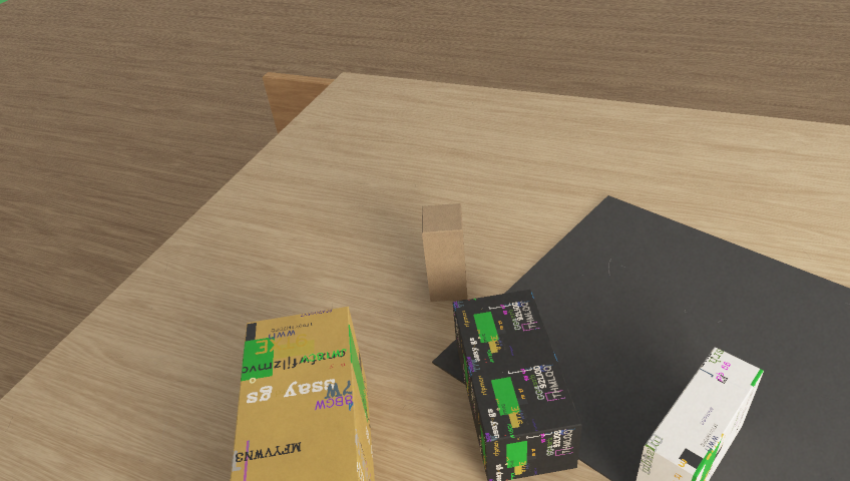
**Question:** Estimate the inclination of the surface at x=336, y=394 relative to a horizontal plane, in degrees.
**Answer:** 0°

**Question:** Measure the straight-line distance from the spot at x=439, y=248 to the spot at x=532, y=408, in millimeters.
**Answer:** 163 millimetres

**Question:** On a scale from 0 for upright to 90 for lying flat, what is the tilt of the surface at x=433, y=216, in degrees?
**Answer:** 90°

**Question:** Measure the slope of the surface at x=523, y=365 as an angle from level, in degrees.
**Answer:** 0°

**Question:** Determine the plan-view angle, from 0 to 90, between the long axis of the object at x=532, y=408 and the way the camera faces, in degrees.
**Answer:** 3°

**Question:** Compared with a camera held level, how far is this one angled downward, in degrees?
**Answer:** 40°

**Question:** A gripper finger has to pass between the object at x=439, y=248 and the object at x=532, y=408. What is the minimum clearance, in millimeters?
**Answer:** 51 millimetres

